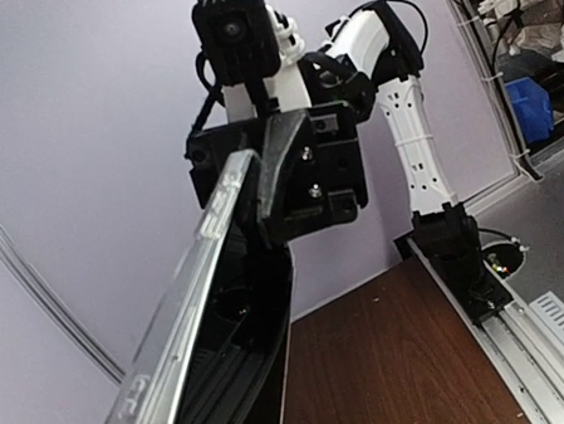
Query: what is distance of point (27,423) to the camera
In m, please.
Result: 0.611 m.
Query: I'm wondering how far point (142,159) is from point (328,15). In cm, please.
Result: 42.0 cm.
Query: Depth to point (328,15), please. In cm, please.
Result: 67.3 cm.
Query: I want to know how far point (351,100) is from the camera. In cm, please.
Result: 33.9 cm.
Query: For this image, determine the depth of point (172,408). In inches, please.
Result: 3.3 in.
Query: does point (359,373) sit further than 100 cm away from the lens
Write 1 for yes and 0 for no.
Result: 0
